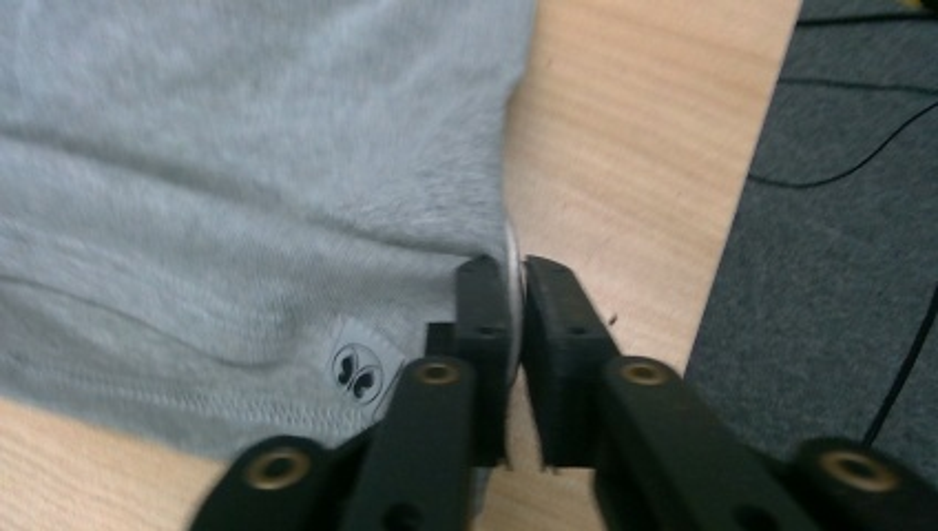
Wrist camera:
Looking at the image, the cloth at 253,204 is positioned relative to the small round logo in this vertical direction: up.
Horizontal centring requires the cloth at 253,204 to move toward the right.
